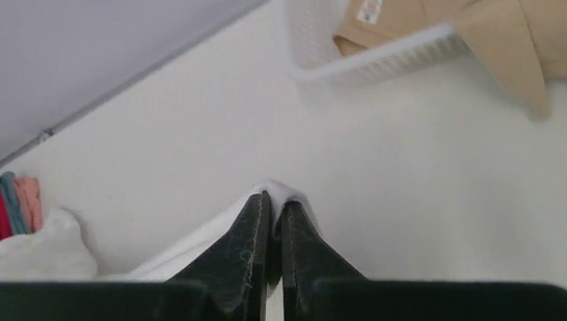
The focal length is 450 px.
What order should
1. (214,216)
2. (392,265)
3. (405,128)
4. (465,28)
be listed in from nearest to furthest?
(465,28)
(392,265)
(405,128)
(214,216)

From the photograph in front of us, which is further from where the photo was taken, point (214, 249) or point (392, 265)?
point (392, 265)

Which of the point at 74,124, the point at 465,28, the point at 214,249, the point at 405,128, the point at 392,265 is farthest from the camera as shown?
the point at 74,124

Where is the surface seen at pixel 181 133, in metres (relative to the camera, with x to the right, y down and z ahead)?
(-0.146, -0.039, 0.642)

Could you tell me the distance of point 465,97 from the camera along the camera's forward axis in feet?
1.48

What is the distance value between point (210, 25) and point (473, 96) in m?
0.42

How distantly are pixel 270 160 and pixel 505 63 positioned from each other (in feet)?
0.92

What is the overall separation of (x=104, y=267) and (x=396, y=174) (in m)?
0.43

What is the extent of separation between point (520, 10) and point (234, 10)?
1.437ft

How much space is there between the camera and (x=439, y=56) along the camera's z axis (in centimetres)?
45.8

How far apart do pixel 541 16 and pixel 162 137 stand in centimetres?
49.8

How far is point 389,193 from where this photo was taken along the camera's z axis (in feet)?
1.50

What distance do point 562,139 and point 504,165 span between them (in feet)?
0.17

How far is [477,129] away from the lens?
435mm

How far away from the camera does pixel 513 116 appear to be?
42.2cm

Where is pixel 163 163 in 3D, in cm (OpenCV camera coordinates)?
(-17.1, 0.4, 64.1)

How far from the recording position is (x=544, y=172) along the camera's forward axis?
394 millimetres

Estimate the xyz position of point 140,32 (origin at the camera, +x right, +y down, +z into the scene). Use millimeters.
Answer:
(-219, -196, 687)

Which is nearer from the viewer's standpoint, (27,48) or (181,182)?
(181,182)

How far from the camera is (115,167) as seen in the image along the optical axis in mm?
690

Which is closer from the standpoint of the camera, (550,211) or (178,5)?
(550,211)

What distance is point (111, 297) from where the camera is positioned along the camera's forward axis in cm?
3.4

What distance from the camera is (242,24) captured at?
647 millimetres
